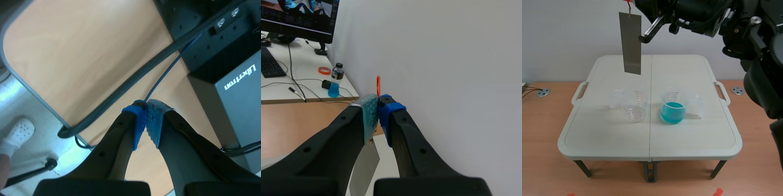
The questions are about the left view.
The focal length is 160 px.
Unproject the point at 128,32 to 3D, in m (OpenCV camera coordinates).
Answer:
(-0.006, -0.111, 0.259)

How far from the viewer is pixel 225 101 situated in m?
0.252

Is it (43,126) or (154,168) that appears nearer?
(154,168)

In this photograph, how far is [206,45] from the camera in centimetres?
28.7

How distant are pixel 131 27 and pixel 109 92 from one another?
0.112 metres

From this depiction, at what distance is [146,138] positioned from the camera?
33.4 cm

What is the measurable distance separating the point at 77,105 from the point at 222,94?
23.5 cm

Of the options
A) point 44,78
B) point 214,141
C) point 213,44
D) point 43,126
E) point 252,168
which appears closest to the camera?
point 44,78

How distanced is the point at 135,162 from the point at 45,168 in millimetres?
889

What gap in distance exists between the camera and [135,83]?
0.876ft

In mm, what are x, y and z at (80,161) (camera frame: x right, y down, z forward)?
(-353, 413, 1089)

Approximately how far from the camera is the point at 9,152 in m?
0.839

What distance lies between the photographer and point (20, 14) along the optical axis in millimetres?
218

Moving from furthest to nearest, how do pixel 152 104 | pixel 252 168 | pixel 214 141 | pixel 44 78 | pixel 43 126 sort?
1. pixel 43 126
2. pixel 214 141
3. pixel 252 168
4. pixel 44 78
5. pixel 152 104

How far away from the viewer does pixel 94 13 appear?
0.785 ft

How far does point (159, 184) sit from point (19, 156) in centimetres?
97.5

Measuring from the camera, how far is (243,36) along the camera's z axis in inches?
11.43

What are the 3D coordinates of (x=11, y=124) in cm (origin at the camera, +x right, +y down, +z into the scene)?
(-68.6, 13.8, 90.8)

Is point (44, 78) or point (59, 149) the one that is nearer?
point (44, 78)

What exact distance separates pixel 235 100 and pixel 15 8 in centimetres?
35.0

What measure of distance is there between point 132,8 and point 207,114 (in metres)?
0.255

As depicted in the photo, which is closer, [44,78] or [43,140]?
[44,78]

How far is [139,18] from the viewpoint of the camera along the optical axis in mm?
257
